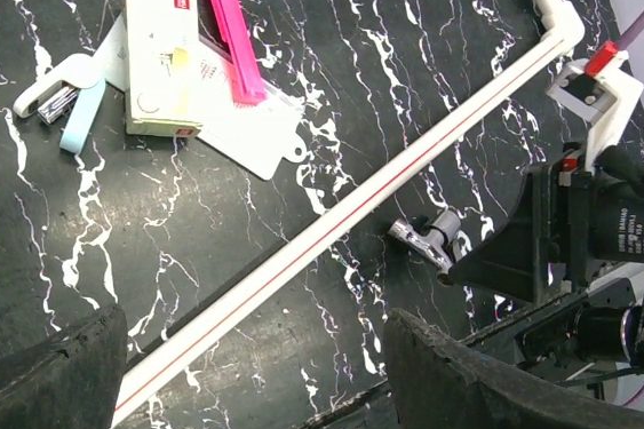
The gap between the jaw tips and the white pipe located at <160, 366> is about 9.3 inches.
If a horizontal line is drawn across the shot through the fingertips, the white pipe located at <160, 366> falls below it.
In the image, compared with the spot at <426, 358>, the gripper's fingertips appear higher.
